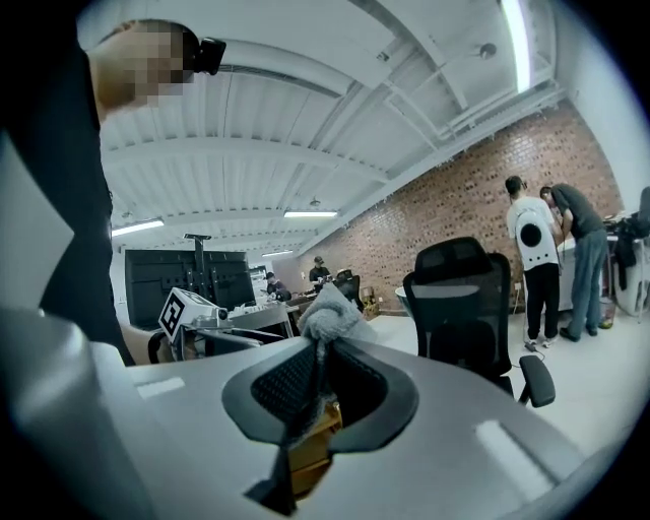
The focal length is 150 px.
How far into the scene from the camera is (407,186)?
254.1cm

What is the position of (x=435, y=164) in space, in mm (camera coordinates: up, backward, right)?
(1618, -2000, 1819)

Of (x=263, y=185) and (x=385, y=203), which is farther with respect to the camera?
(x=385, y=203)

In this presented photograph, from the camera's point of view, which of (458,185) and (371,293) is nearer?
(458,185)

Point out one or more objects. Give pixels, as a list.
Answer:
- bunched cloth [331, 309]

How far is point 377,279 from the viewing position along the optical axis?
3424 millimetres

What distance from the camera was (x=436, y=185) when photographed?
82.84 inches

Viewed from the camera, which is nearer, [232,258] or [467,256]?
[467,256]

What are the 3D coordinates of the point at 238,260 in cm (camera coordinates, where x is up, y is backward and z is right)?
(0.3, -159.6, -99.4)

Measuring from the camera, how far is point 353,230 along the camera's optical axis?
386.8 cm

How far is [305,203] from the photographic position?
11.071 ft

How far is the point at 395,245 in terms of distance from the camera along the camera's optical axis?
2.951m

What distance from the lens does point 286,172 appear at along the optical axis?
223.5cm

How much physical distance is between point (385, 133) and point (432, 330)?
8.236 ft

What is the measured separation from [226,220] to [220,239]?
1355 millimetres

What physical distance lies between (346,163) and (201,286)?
2.561m

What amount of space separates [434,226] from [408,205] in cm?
63.3

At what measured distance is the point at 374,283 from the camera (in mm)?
3515
